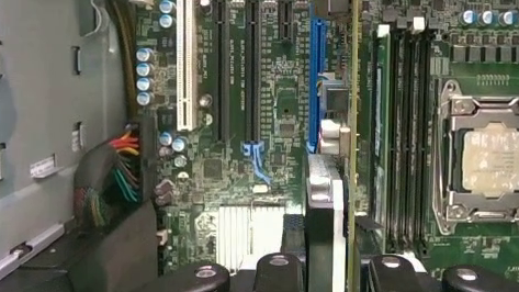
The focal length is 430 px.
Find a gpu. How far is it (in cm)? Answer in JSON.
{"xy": [325, 209], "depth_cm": 12.7}
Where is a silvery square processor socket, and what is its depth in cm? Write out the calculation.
Position in the image: (494, 160)
Endpoints: (491, 97), (491, 222)
Size in pixels = 222 - 97 = 125 px
Real size: about 8.3 cm
Depth = focal length * real size / size in pixels = 430 * 8.3 / 125 = 28.6 cm
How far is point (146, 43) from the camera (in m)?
0.273
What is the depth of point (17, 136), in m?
0.170
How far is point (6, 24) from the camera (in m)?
0.163
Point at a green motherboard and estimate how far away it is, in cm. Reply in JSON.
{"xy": [204, 177], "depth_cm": 27.9}
